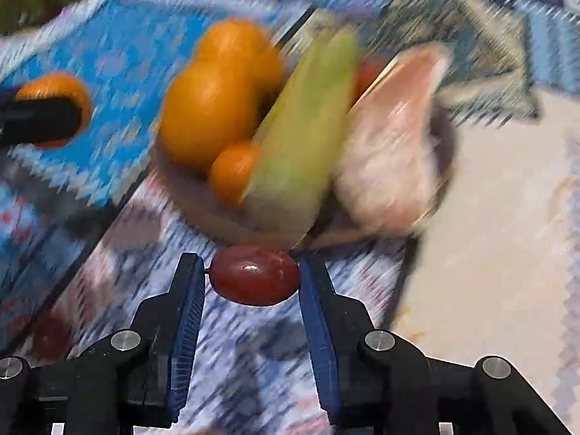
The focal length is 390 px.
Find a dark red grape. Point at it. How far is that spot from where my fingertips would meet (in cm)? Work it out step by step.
Where the fingertips would meet: pixel (250, 281), depth: about 12.9 cm
Dark red grape: pixel (246, 274), depth: about 11.5 cm
Ahead = object depth - fingertip depth = 11.5 - 12.9 = -1.4 cm
Right of the fingertips: about -0.1 cm
Down from the fingertips: about -0.6 cm
Total distance = sqrt(ahead^2 + right^2 + down^2) = sqrt((-1.4)^2 + (-0.1)^2 + (-0.6)^2) = 1.5 cm
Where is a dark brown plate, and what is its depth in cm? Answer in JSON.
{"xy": [221, 223], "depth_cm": 19.0}
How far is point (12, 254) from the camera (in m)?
0.23
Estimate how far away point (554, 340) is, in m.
0.14
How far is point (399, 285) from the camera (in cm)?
17.5
